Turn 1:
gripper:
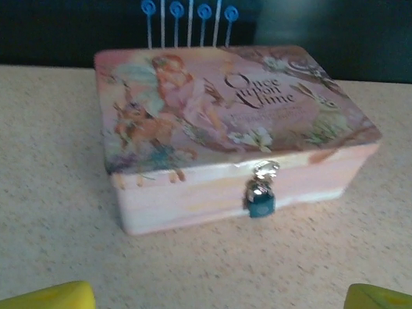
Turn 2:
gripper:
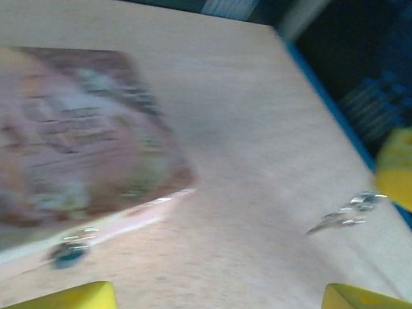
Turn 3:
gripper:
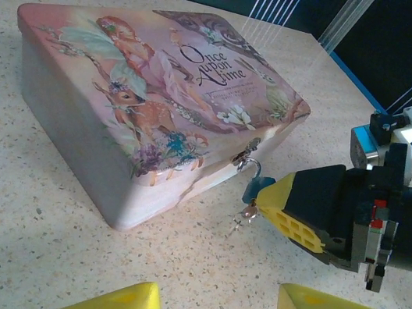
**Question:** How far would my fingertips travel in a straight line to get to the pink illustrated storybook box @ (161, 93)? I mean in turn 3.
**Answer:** 189mm

